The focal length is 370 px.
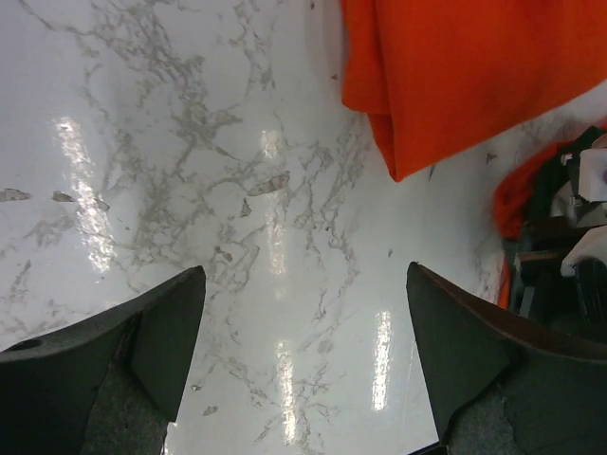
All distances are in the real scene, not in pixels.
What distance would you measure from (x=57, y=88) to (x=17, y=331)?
0.129 m

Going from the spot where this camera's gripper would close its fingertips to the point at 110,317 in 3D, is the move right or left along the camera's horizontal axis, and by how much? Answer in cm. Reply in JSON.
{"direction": "left", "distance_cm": 4.9}

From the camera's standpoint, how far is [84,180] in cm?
18.3

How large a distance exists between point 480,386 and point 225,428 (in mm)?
240

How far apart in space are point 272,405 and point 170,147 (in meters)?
0.204

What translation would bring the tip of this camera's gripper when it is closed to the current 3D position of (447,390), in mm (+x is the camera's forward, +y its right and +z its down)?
(-42, 42, 28)

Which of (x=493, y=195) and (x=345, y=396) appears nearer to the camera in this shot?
(x=493, y=195)

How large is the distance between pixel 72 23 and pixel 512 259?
32.9 centimetres

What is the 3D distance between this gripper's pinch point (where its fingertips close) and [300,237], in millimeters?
91

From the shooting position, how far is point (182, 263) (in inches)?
8.52

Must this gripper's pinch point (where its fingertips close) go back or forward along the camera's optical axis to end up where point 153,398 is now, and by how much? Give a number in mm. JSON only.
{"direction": "back", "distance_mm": 49}

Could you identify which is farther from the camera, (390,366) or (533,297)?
(390,366)

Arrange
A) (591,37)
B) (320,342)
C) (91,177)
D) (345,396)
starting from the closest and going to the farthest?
(91,177), (591,37), (320,342), (345,396)

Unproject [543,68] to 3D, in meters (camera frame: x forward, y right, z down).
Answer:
(0.210, 0.134, -0.092)

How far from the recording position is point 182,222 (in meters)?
0.208

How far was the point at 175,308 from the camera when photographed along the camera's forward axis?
0.117 m

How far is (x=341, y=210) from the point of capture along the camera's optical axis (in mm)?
243

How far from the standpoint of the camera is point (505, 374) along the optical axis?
7.6cm

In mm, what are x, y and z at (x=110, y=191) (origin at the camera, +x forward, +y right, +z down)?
(189, -101, -19)

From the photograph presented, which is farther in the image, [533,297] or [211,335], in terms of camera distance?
[211,335]

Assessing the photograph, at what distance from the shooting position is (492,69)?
206 mm

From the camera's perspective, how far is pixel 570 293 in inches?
7.64

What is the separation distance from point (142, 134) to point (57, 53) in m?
0.047

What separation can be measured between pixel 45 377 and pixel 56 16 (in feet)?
0.537

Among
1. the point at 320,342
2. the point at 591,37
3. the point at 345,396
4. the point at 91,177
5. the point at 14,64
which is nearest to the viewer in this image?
the point at 14,64

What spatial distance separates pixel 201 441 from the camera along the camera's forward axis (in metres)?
0.269

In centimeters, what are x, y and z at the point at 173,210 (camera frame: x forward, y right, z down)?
(20.3, -7.4, -1.0)
